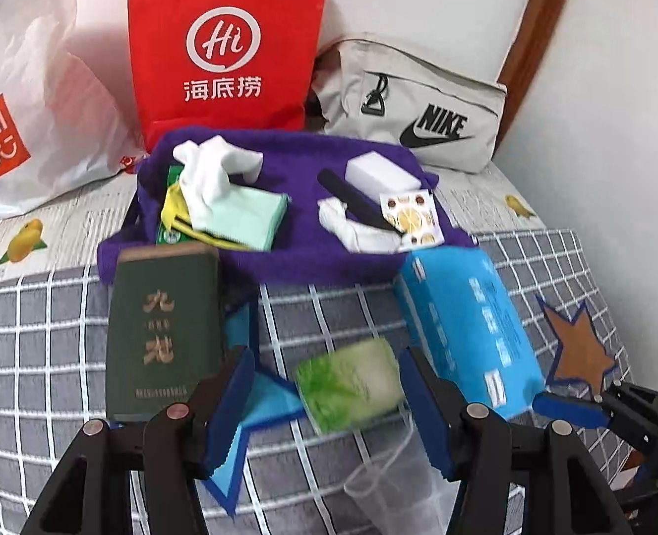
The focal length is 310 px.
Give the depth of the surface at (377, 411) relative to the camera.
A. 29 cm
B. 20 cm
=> B.
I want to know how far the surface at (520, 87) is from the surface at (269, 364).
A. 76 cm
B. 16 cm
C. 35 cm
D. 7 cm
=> A.
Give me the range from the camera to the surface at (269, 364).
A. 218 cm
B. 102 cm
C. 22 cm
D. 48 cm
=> C.
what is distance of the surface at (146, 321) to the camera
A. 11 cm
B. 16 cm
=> B.
